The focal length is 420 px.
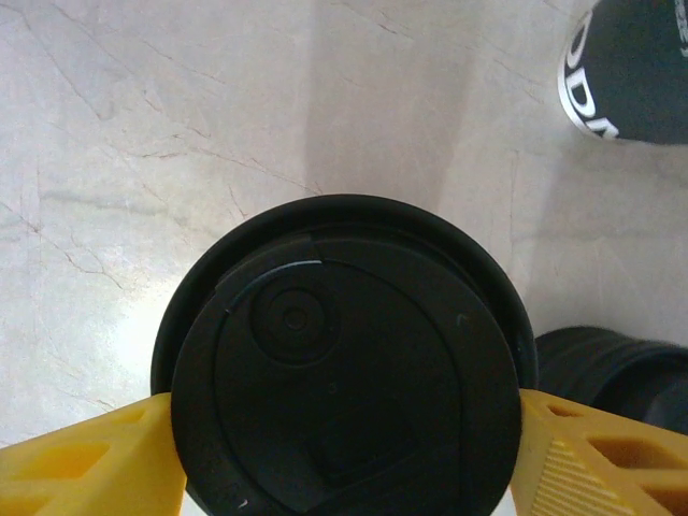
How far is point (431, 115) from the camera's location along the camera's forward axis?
19.4 centimetres

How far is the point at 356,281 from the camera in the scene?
8.1cm

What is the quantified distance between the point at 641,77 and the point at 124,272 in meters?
0.229

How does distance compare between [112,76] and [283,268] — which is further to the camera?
[112,76]

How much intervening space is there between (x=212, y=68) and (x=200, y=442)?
17.2 cm

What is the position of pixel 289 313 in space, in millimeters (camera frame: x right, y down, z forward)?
(-10, 10, 82)

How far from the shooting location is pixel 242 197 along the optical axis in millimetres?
205

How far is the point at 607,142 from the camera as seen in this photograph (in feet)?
0.626

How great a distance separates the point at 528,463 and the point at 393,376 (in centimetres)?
3.1

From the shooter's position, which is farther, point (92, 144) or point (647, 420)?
point (92, 144)

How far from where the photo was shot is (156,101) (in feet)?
0.658

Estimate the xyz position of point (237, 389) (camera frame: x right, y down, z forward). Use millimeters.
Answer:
(-20, 26, 84)

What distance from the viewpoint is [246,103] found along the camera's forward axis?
0.198 m

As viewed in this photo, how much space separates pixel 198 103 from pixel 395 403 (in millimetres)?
174

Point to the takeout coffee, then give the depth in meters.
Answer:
(344, 355), 0.083 meters

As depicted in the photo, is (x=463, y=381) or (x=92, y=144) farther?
(x=92, y=144)

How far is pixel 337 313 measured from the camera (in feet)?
0.269

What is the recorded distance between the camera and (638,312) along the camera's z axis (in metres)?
0.202
